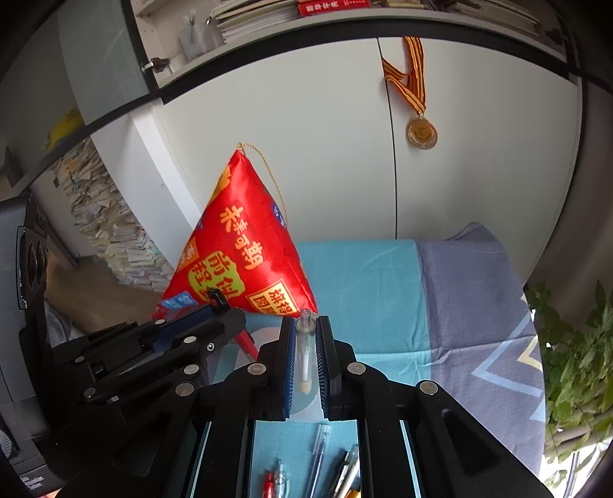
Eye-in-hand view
What's the spatial distance between the point at x=463, y=325 and the point at x=179, y=164?
a. 14 in
b. 27 in
-> b
Estimate the camera's range to the point at x=367, y=349.
a. 3 in
b. 6 in
c. 9 in
-> c
How much distance separates the camera from the point at x=241, y=91?
a. 7 in
b. 3 in
c. 15 in
d. 32 in
-> c
Between the point at x=367, y=349 and the point at x=190, y=265, how far is it?
a. 5 in
b. 8 in
c. 3 in
-> b
Need depth of the point at x=463, y=325 from the camera.
a. 4 in
b. 9 in
c. 2 in
d. 1 in
-> b
What's the z-distance of the point at x=179, y=164 from the camera?
a. 36 in
b. 21 in
-> b
Compare the depth of the point at x=190, y=265 and the point at x=237, y=96; which is closer to the camera?
a. the point at x=190, y=265
b. the point at x=237, y=96
-> a
